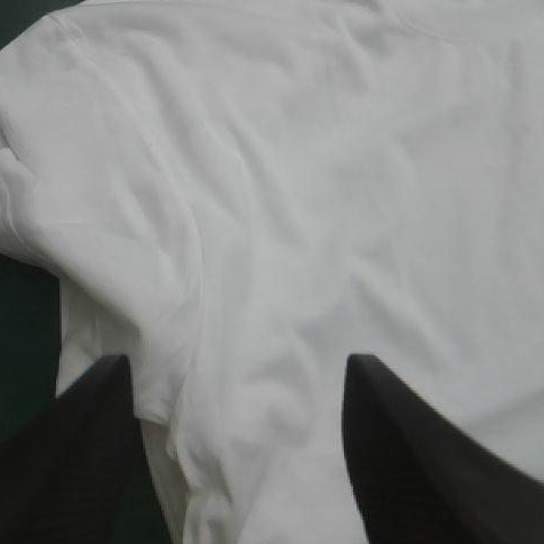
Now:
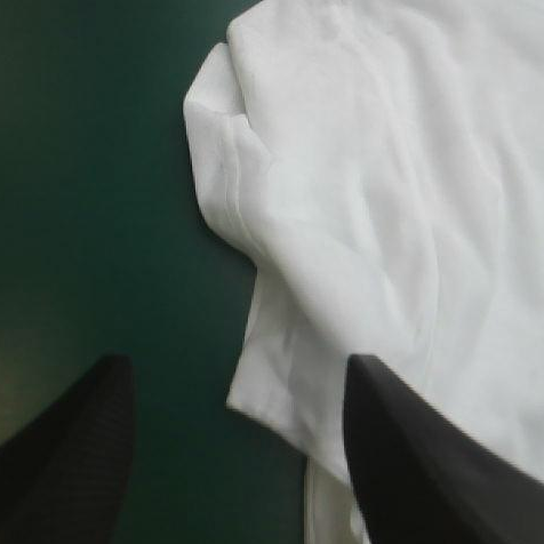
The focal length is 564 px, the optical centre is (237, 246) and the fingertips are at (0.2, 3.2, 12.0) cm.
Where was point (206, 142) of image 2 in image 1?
out of view
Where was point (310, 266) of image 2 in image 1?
[84, 258]
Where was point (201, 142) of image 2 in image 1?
out of view
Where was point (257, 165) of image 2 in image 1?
[23, 186]
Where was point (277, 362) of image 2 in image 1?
[89, 349]
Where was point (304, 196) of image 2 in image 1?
[72, 203]
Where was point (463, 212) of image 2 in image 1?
[212, 184]
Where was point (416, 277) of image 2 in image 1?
[182, 244]
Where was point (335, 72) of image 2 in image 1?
[80, 95]
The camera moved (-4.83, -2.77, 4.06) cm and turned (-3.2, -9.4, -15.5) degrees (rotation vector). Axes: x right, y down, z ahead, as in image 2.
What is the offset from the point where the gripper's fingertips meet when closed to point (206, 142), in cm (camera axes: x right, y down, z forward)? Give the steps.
In image 1: out of view, so can't triangulate
Depth ~ 23.1 cm
Right of the camera = (x - centre x) * depth / focal length = (206 - 237) * 23.1 / 564 = -1.3 cm
Down from the camera = (y - centre y) * depth / focal length = (142 - 246) * 23.1 / 564 = -4.3 cm
From the fingertips = (right, down, depth) - fingertips = (-1.3, -4.3, 23.1) - (0.2, 3.2, 12.0) = (-1.5, -7.5, 11.1) cm
Between the fingers? no
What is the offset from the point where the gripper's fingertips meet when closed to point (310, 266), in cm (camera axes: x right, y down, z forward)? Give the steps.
In image 1: (84, 258)
Lens distortion: small
With the camera's turn undone = (84, 258) rotated by (3.2, 9.4, 15.5) degrees = (185, 199)
Disparity in x = 185 - 310 = -125 px
Pixels from centre = 185 - 237 = -52 px
Depth = (focal length * move right - pixels from centre * move ahead) / disparity = (564 * (-4.83) - (-52) * 4.06) / (-125) = (-2724.12 - (-211.12)) / (-125) = -2513 / (-125) = 20.1 cm
Right of the camera = (x - centre x) * depth / focal length = (310 - 237) * 20.1 / 564 = 2.6 cm
Down from the camera = (y - centre y) * depth / focal length = (266 - 246) * 20.1 / 564 = 0.7 cm
From the fingertips = (right, down, depth) - fingertips = (2.6, 0.7, 20.1) - (0.2, 3.2, 12.0) = (2.4, -2.5, 8.1) cm
Between the fingers? no
